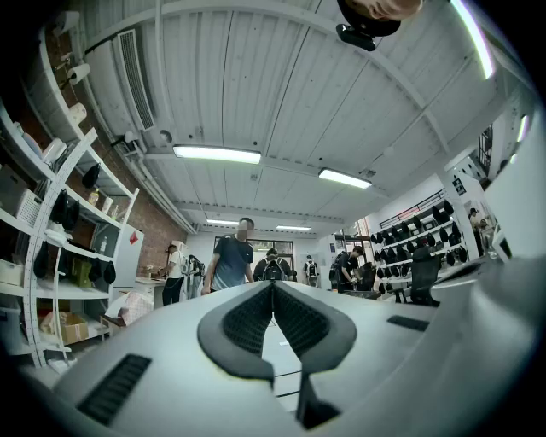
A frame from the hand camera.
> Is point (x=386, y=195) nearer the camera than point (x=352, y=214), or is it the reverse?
point (x=386, y=195)
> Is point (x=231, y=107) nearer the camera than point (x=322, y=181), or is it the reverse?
point (x=231, y=107)
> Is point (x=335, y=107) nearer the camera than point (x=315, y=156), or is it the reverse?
point (x=335, y=107)
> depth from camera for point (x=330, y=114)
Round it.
1.4 m
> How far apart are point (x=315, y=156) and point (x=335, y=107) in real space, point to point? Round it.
0.9 m
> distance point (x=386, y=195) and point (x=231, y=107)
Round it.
4.0 m
